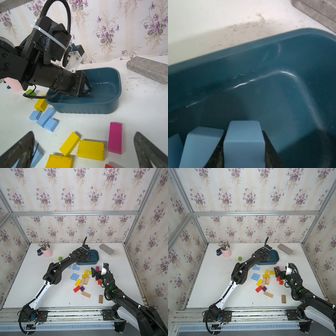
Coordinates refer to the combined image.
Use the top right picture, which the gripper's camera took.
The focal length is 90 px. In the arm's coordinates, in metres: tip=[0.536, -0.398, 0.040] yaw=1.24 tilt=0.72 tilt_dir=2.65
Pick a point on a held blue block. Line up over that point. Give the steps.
Held blue block: at (244, 143)
Spot straight below the gripper: (245, 136)
Offset right in the image ≈ -0.005 m
Offset up in the image ≈ 0.002 m
Image right, in the arm's axes = (cos(yaw), sin(yaw)) = (cos(1.24), sin(1.24)) = (0.325, 0.946)
Image up, in the arm's axes = (-sin(yaw), cos(yaw)) = (-0.946, 0.325)
Move = offset right × image right + offset up × image up = -0.005 × (0.325, 0.946) + 0.002 × (-0.946, 0.325) = (-0.004, -0.004) m
New position = tip + move = (0.536, -0.398) + (-0.004, -0.004) = (0.532, -0.402) m
Distance to move = √((-0.004)² + (-0.004)²) = 0.006 m
Lined up already (within 0.02 m)? 0.006 < 0.02, so yes
